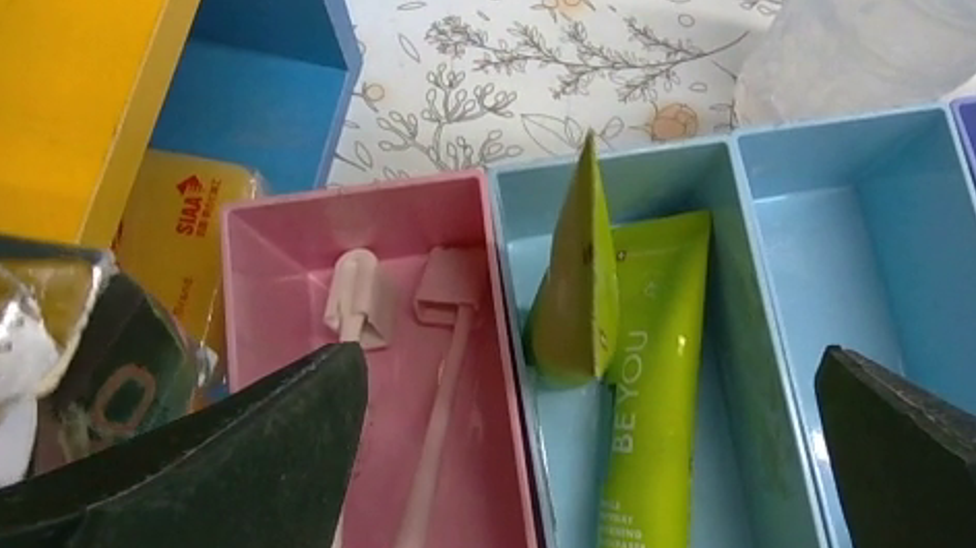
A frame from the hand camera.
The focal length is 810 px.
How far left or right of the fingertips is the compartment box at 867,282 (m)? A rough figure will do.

Approximately 0.10 m to the right.

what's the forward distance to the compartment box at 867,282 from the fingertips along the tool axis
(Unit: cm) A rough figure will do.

11 cm in the pointing direction.

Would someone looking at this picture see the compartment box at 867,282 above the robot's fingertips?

Yes.

